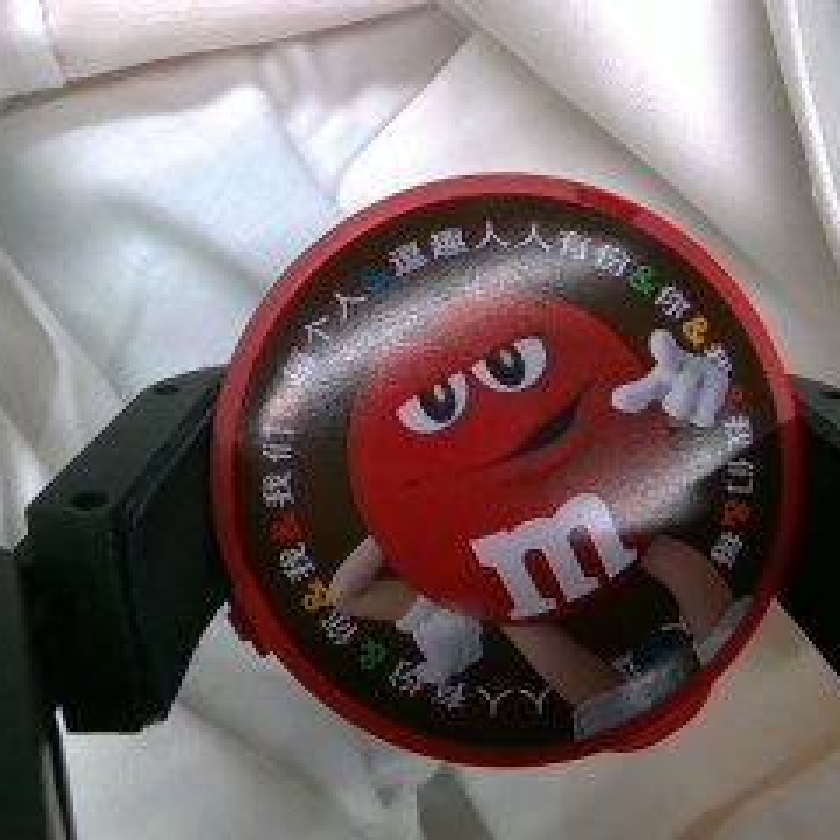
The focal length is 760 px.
<question>Look at the red lid. Is the white cloth at pixel (22, 183) closer to the camera than that, or farther?</question>
<answer>farther</answer>
<question>Moving the white cloth at pixel (22, 183) toward the red lid: is that a move to the left or to the right in this view?</question>
<answer>right</answer>
<question>Would a 0.2 metres gap between the fingers be too small for the red lid?</question>
<answer>nope</answer>
<question>Measured from the white cloth at pixel (22, 183), is the red lid up or down in the camera frame?</question>
<answer>down</answer>
